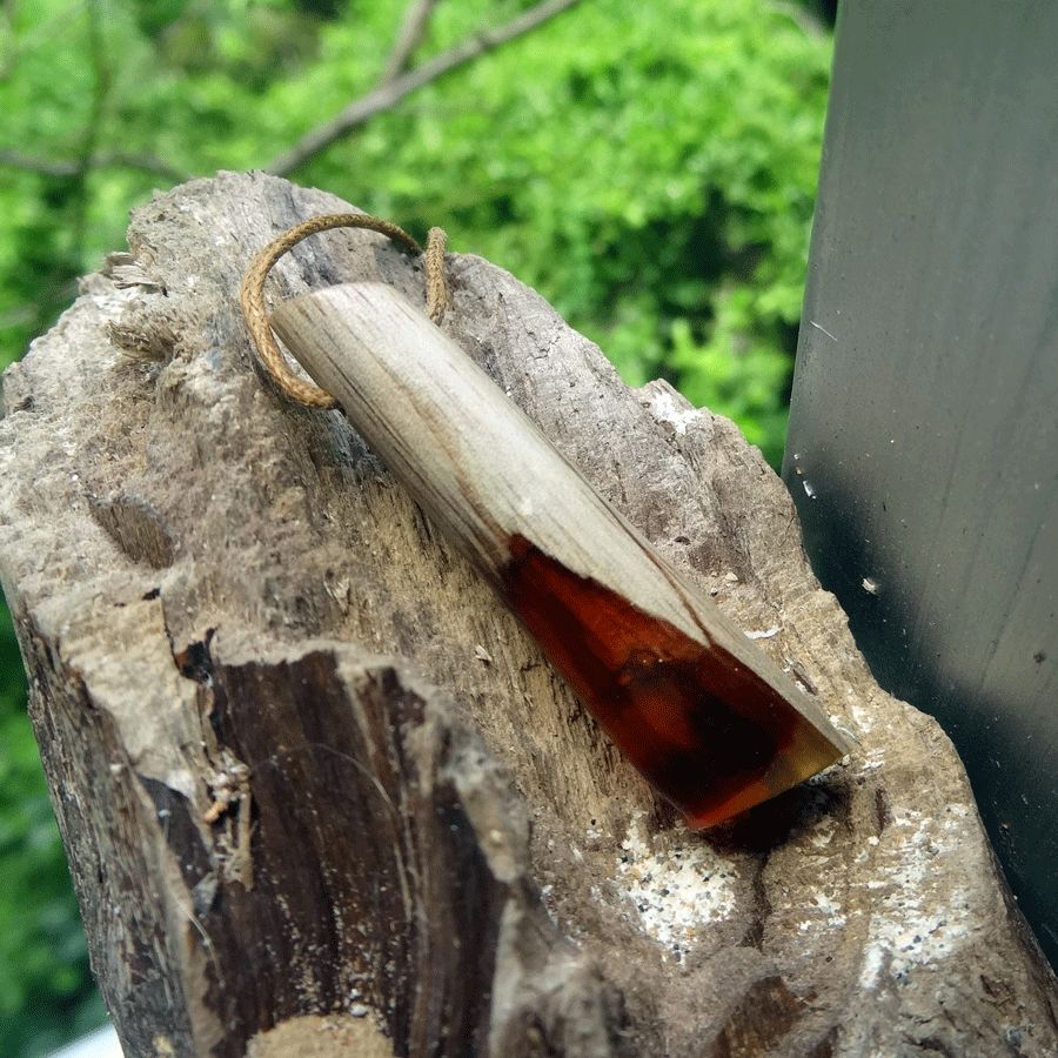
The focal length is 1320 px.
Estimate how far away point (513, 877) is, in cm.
8.0
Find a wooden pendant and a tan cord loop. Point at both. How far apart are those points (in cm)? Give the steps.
Wooden pendant: at (563, 561), depth: about 9.5 cm
Tan cord loop: at (290, 241), depth: about 10.8 cm
Gap across the image: about 3.4 cm
Depth gap = 10.8 - 9.5 = 1.3 cm
Distance = sqrt(gap across the image^2 + depth gap^2) = sqrt(3.4^2 + 1.3^2) = 3.6 cm
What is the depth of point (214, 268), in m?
0.112
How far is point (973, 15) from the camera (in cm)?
9.0
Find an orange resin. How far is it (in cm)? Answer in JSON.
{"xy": [664, 694], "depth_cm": 9.5}
